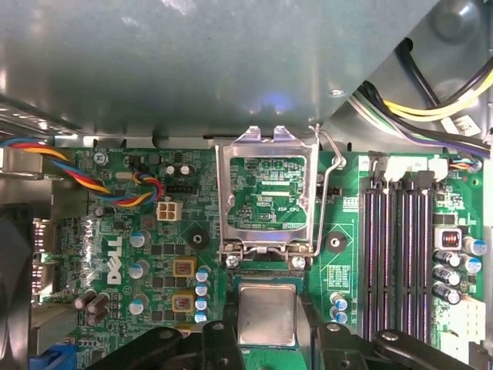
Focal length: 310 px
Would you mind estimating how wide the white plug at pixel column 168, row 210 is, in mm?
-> 13 mm
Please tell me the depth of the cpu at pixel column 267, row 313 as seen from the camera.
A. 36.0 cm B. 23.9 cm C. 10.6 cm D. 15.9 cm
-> D.
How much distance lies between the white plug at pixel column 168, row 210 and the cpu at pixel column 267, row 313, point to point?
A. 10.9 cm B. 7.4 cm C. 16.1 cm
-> B.
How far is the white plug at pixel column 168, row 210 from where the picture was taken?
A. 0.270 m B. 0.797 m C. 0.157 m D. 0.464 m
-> C.
